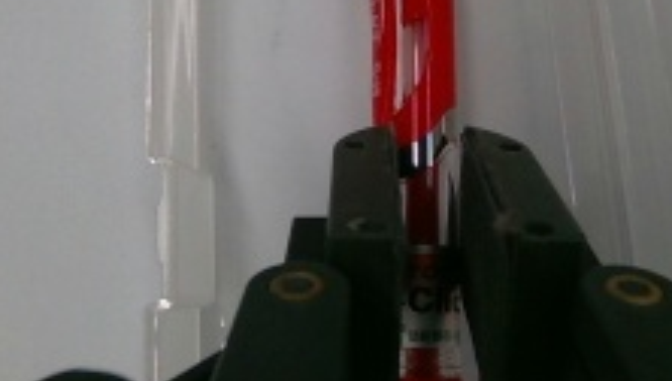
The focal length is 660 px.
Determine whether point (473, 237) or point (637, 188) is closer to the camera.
Point (473, 237).
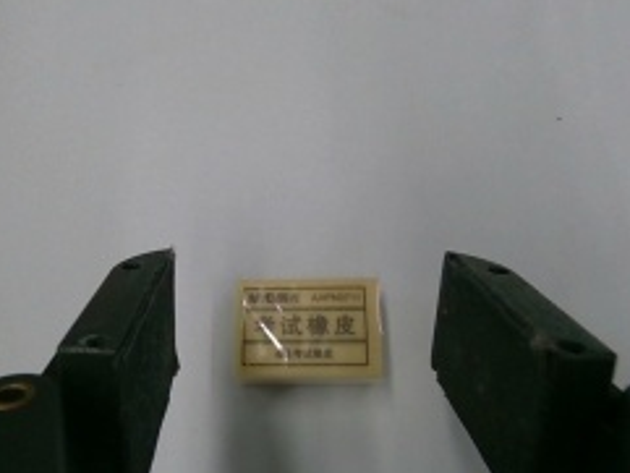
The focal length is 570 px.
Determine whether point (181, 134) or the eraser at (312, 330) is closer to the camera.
The eraser at (312, 330).
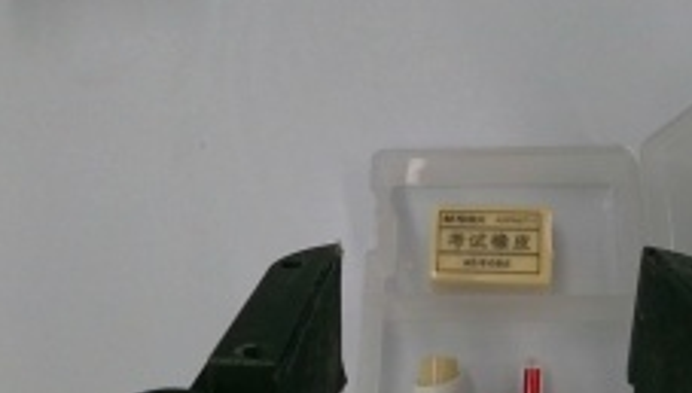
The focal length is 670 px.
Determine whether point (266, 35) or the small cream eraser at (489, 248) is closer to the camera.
The small cream eraser at (489, 248).
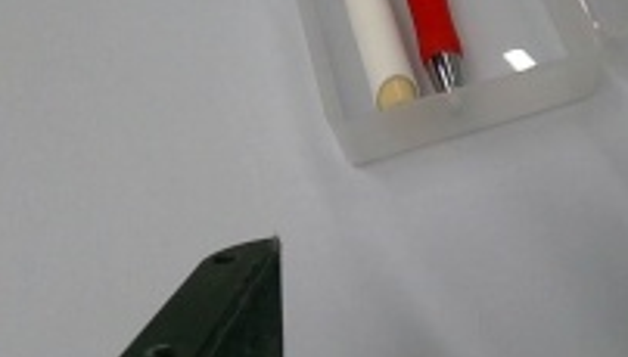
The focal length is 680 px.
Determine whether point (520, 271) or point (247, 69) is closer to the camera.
Point (520, 271).
